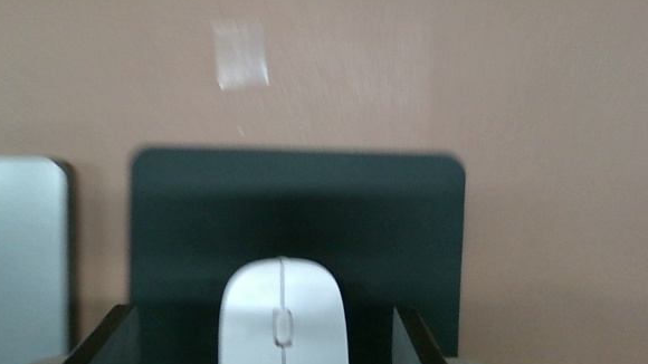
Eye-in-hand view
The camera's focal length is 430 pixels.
### Forward gap along the gripper's pointing direction between gripper tips and the white mouse at x=282, y=337? No need to be exact. Write numbers in words.
two centimetres

### You're looking through the wrist camera. How would you move to aim straight at the white mouse at x=282, y=337? No need to be exact. Write numbers in words.
right: one centimetre and down: two centimetres

